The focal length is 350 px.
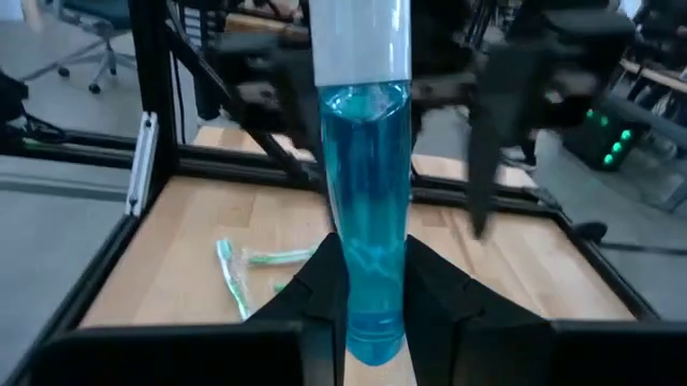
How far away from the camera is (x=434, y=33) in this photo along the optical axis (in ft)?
0.539

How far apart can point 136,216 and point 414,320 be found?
0.502 meters

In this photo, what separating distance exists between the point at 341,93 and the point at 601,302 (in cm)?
62.1

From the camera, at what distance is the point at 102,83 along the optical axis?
262.3 centimetres

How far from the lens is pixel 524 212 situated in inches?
26.60

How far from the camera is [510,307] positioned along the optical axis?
0.064 meters

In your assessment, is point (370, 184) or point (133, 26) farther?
point (133, 26)

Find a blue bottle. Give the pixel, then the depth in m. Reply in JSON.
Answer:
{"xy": [365, 204], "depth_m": 0.080}

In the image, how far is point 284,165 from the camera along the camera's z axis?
58.5cm

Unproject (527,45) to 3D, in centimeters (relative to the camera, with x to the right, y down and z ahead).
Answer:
(7.7, -6.0, 14.3)

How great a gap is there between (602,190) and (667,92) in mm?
1043

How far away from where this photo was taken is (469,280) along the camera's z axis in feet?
0.244

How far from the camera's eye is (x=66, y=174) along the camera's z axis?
5.705 feet

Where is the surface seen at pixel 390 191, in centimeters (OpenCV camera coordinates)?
(1.1, 0.0, 8.0)

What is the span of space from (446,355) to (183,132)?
0.683 metres

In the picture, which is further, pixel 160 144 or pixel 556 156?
pixel 556 156

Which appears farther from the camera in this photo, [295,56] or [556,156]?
[556,156]

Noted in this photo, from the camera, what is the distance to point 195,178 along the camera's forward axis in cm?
58.0
